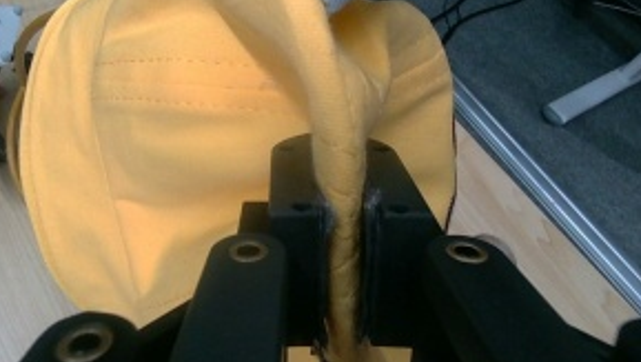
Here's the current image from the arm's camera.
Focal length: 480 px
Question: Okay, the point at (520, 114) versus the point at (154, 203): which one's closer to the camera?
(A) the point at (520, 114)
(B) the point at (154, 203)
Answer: B

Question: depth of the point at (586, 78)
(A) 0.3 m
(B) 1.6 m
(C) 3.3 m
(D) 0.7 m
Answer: B

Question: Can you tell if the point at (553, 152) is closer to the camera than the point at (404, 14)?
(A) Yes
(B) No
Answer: B

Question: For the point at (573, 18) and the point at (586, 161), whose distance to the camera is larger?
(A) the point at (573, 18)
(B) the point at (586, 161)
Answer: A

